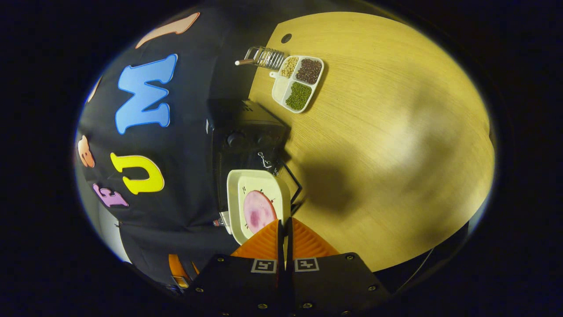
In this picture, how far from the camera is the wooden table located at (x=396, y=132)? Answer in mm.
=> About 151 mm.
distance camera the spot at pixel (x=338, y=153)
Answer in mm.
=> About 249 mm.
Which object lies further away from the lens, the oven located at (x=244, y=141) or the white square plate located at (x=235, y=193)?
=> The oven.
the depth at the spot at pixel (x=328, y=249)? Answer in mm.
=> About 78 mm.
